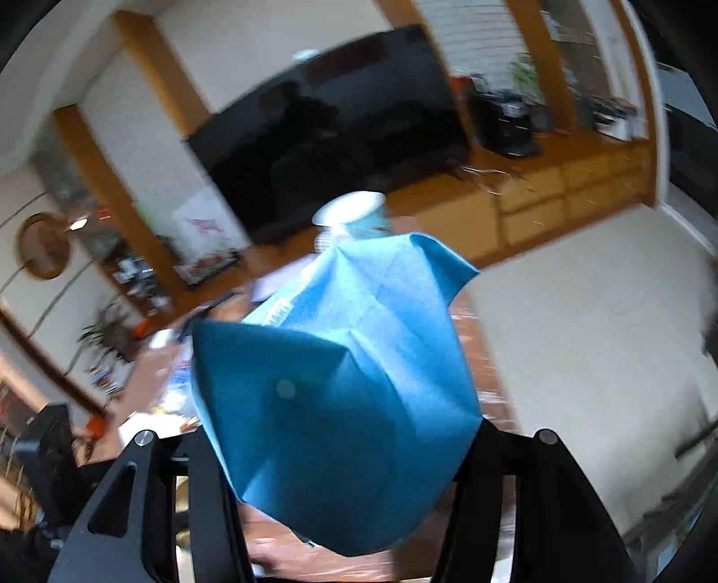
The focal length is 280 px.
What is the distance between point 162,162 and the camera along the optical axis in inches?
54.11

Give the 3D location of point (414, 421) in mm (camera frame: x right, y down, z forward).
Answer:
(17, 29, 62)

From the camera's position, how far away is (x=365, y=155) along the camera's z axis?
1.146m

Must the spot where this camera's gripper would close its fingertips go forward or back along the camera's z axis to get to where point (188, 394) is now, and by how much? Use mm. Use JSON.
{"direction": "forward", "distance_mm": 156}

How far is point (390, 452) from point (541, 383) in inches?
43.15

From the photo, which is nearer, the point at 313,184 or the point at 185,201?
the point at 313,184

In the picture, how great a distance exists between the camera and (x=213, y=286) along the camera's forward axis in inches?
60.30

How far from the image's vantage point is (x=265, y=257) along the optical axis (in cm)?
143.1

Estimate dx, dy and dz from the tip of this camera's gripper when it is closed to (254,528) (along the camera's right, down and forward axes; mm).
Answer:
(-82, 165, 45)

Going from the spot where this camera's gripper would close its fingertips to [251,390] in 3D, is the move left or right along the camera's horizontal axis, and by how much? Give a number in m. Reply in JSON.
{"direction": "left", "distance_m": 0.022}

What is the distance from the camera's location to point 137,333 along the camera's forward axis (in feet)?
5.576

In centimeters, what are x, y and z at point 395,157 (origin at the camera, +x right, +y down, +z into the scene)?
(23.5, -67.6, 115.1)

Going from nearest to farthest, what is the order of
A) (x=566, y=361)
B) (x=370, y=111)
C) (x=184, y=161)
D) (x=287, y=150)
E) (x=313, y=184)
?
1. (x=566, y=361)
2. (x=370, y=111)
3. (x=287, y=150)
4. (x=313, y=184)
5. (x=184, y=161)

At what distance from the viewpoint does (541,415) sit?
74.7 cm

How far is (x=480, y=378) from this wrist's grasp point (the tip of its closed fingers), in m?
0.128

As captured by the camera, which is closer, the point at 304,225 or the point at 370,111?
the point at 370,111

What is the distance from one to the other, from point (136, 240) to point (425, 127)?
189.4 cm

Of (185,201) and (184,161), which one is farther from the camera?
(185,201)

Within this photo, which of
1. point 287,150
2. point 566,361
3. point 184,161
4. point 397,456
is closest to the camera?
point 397,456

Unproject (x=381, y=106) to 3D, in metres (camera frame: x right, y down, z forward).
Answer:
(0.159, -0.862, 0.993)

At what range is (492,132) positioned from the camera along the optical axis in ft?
3.526

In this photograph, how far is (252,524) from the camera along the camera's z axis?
0.177 m

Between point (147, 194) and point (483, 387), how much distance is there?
7.120 ft

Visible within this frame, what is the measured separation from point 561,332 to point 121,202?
8.676 ft

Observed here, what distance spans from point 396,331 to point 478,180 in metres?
1.270

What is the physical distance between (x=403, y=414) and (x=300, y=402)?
2.5cm

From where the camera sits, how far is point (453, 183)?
1116 millimetres
